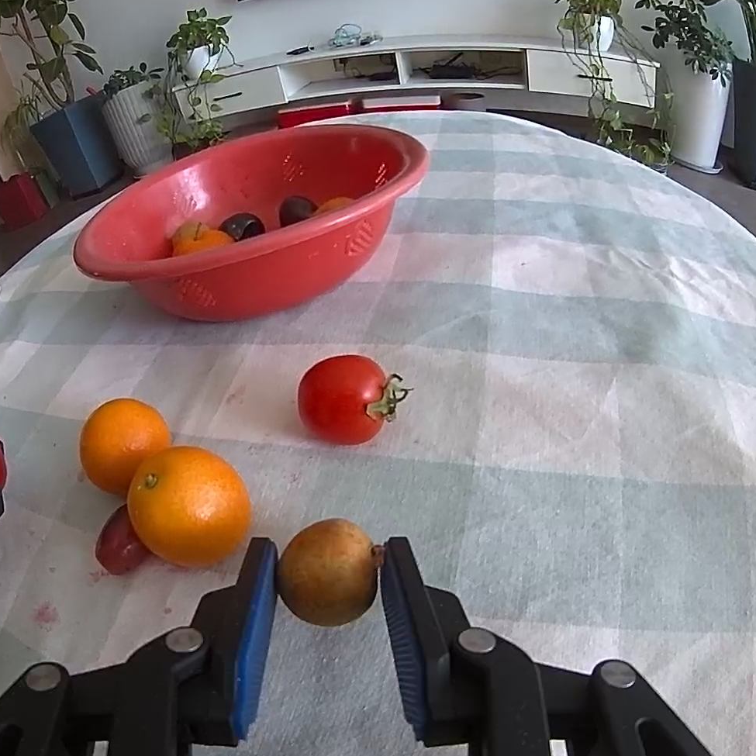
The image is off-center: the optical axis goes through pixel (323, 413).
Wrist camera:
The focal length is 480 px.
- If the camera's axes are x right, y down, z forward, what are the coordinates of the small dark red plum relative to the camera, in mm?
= (-71, 38, 148)
